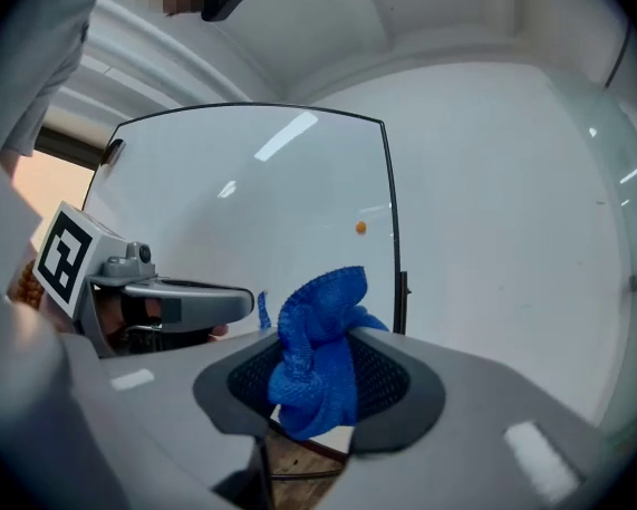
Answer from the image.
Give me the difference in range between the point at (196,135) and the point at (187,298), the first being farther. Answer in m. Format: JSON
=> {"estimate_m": 0.305}
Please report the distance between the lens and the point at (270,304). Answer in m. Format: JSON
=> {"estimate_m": 0.409}
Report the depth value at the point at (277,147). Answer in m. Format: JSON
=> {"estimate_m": 0.452}
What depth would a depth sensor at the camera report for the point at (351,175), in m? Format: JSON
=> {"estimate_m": 0.478}
